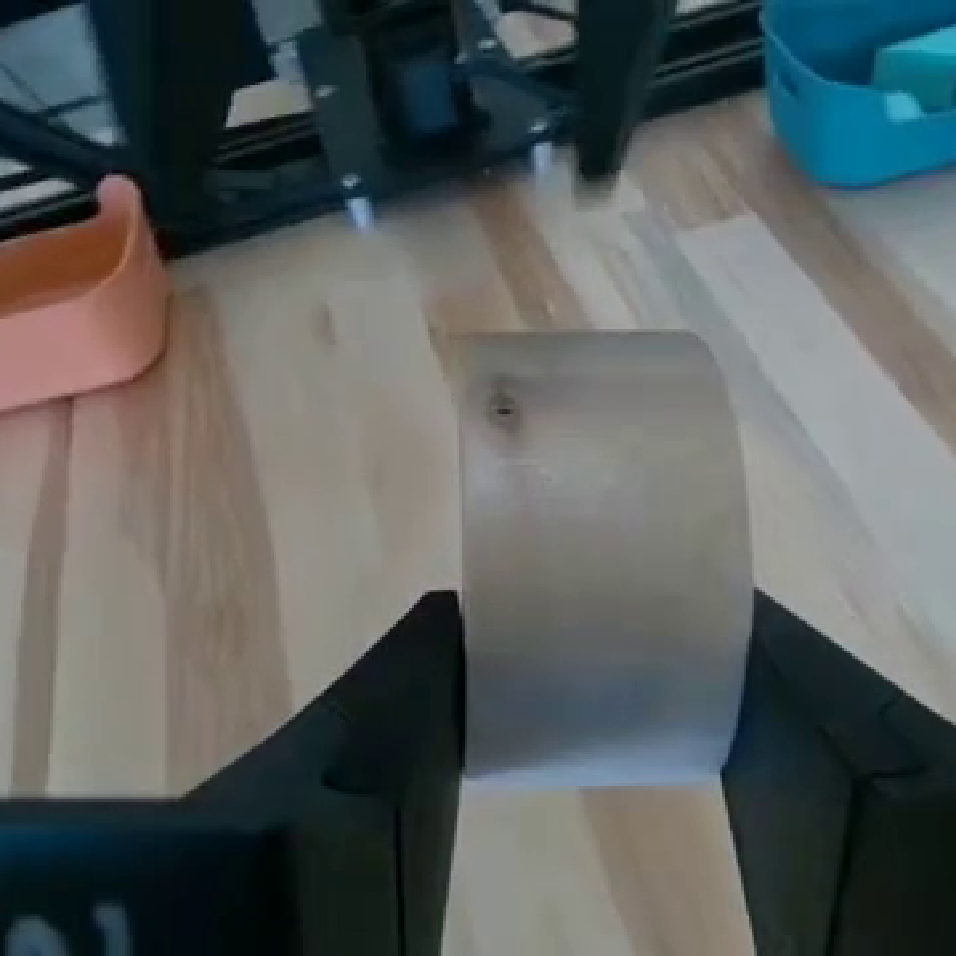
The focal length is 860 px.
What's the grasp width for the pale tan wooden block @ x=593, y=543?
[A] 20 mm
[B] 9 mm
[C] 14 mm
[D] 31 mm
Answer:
[D] 31 mm
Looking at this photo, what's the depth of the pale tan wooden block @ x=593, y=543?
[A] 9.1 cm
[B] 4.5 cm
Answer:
[A] 9.1 cm
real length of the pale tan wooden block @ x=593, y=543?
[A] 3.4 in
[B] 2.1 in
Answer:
[B] 2.1 in
